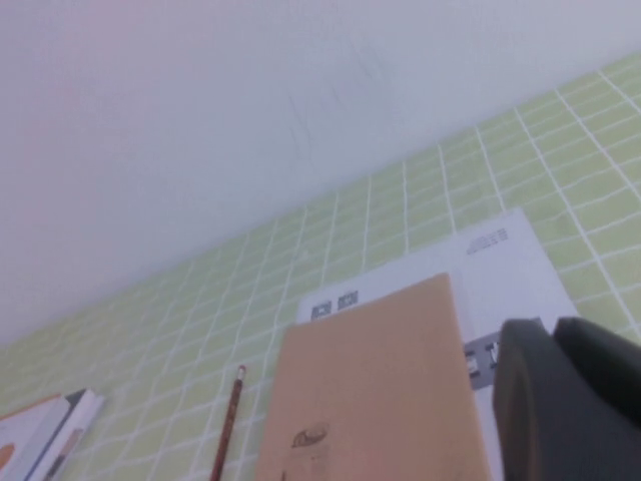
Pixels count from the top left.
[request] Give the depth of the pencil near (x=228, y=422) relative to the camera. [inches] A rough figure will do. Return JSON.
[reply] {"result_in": 20}
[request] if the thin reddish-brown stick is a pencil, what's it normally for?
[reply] writing or drawing
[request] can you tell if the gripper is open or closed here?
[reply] no, only a dark blurry part of it shows, so it's not clear.
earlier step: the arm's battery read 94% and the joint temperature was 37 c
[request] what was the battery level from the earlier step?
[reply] 94%
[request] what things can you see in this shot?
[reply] brown flat panel, white sheet or board, thin reddish-brown stick, white item at the left, green lined surface, grey wall
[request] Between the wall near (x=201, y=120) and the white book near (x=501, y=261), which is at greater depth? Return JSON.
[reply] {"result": "wall"}
